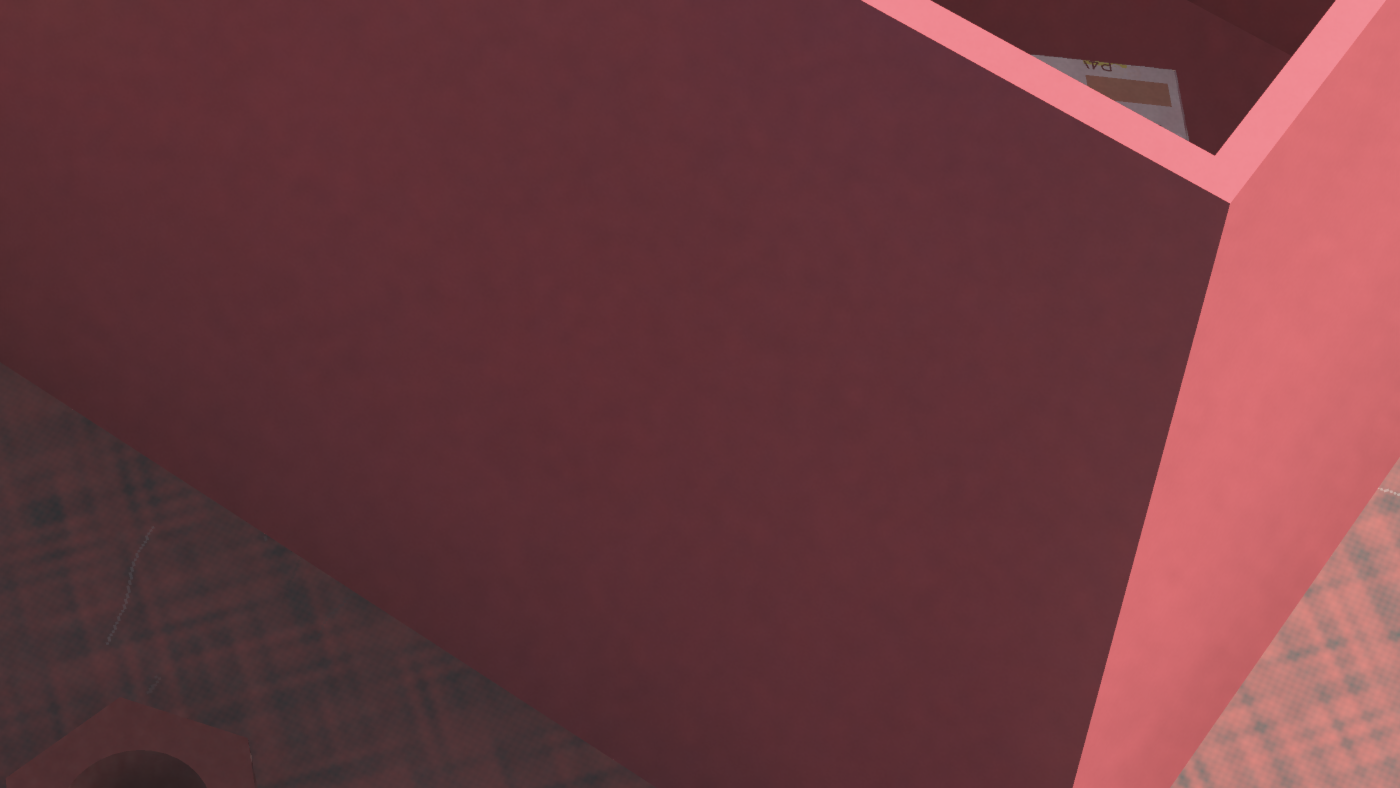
Question: From where this photo was taken, how far away is point [943, 623], in inches?
Answer: 17.7 in.

Question: Between point [1245, 456] and point [20, 121], what's closest to the camera?
Answer: Point [1245, 456].

Question: How far does point [1221, 514] lie from the point of view of this shot, in inches?
Answer: 17.7 in.

Question: Tell me how far into the scene point [423, 242] sits, measured from the camera. (in inches)
Answer: 18.2 in.

Question: How much distance separates the camera from point [228, 70], in inches?
Answer: 18.1 in.

